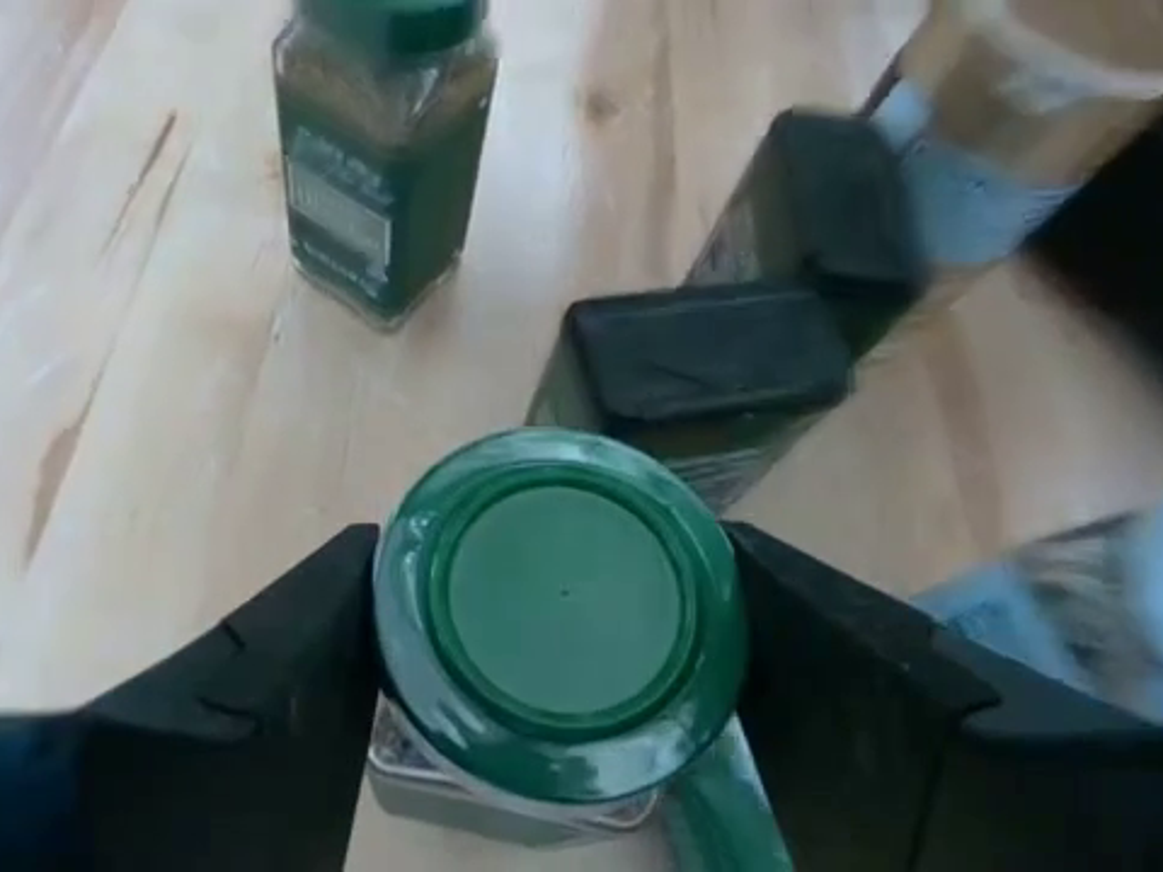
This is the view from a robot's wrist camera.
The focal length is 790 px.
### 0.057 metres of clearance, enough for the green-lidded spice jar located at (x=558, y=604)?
Yes.

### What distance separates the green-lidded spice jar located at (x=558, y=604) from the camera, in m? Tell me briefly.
The green-lidded spice jar located at (x=558, y=604) sits about 0.087 metres away.

